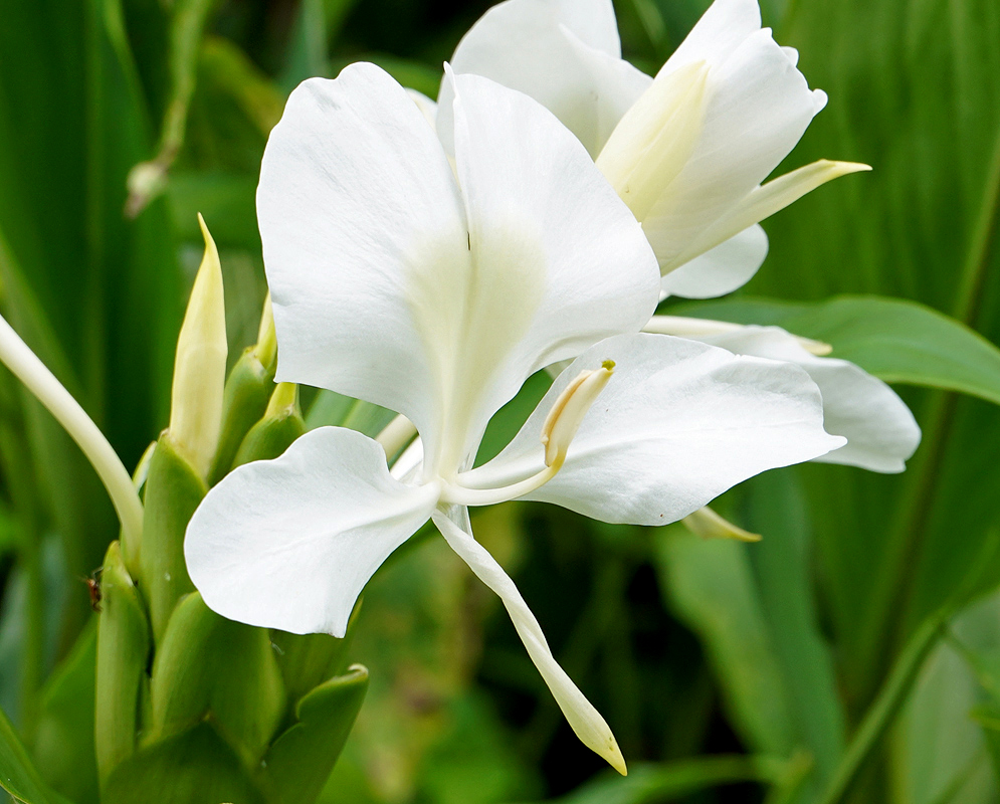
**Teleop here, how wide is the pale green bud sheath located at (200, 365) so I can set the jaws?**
0.007 m

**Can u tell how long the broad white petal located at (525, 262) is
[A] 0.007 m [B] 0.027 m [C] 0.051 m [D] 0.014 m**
[C] 0.051 m

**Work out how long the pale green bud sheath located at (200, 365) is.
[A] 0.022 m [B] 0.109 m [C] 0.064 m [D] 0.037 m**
[D] 0.037 m

